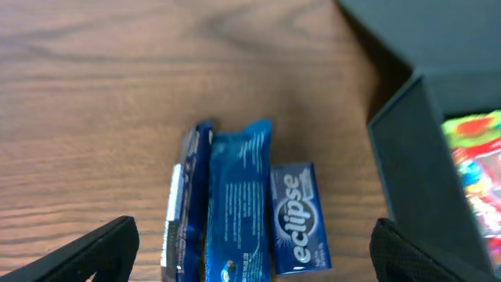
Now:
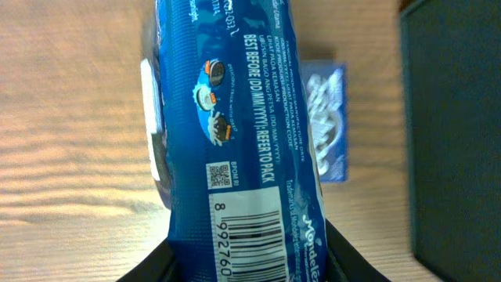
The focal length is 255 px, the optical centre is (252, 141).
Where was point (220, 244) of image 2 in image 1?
out of view
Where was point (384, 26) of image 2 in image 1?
[346, 134]
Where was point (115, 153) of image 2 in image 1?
hidden
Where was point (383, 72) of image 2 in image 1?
[352, 169]
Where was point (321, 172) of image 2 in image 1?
[305, 261]
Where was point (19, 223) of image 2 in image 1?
out of view
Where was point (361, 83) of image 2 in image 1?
[333, 179]
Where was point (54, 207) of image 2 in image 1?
out of view
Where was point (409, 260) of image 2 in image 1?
out of view
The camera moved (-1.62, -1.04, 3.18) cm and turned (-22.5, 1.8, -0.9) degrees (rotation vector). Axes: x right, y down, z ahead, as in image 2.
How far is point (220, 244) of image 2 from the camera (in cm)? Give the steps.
Match in image 1: out of view, so can't triangulate
Depth ≈ 6.1 cm
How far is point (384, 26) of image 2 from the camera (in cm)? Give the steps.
Match in image 1: (346, 134)
Lens distortion: small
With the camera's turn undone = (346, 134) rotated by (22.5, -1.8, 0.9) degrees = (346, 29)
Disparity in x = 346 − 384 = -38 px
Pixels from centre = 346 − 252 = 94 px
Depth = (focal length × move right − pixels from centre × move ahead) / disparity = (255 × (-1.62) − 94 × 3.18) / (-38) = (-413.1 − 298.92) / (-38) = -712.02 / (-38) = 18.7 cm
